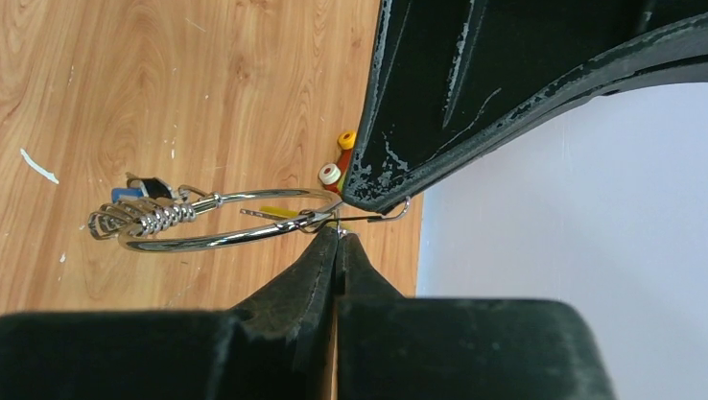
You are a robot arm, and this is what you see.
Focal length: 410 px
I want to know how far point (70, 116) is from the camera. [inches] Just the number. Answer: 12.6
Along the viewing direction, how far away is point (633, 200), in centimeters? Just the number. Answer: 59.6
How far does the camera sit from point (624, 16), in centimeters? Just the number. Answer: 9.5
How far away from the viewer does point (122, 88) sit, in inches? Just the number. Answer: 13.8
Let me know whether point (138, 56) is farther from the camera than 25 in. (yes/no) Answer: no
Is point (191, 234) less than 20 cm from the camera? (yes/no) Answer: no
